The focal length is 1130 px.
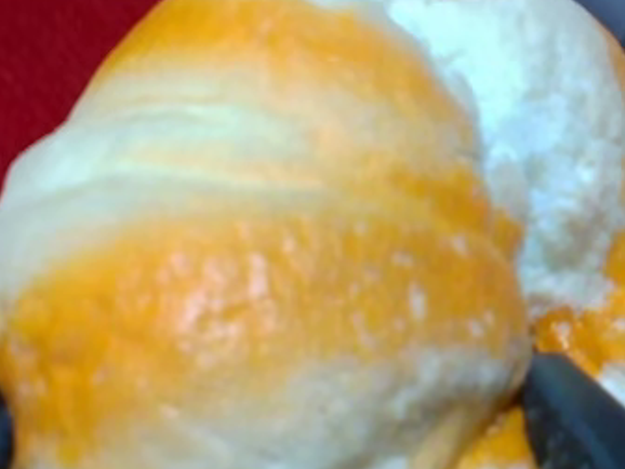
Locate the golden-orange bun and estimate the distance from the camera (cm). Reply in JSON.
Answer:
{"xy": [253, 319], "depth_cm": 8.3}

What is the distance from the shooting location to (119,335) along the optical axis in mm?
83

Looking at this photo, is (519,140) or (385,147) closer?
(385,147)

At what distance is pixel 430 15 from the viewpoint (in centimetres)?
11.8

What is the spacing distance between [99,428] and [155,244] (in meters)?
0.014

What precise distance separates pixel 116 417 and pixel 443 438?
26 mm

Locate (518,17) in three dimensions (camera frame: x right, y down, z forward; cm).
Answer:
(2.2, -2.3, 12.1)

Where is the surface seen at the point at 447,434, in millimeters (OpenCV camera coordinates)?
(11, 16, 93)

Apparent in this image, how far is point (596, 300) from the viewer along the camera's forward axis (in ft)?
0.397

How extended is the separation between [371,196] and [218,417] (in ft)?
0.074

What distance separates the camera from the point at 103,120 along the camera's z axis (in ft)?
0.325

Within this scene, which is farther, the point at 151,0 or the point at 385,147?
the point at 151,0

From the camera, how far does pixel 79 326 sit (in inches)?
3.33

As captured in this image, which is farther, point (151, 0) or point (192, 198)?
point (151, 0)

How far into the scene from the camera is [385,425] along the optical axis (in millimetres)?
86

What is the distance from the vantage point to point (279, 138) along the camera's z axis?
9.3cm

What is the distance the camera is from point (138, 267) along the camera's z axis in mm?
84

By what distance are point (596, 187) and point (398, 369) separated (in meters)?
0.042
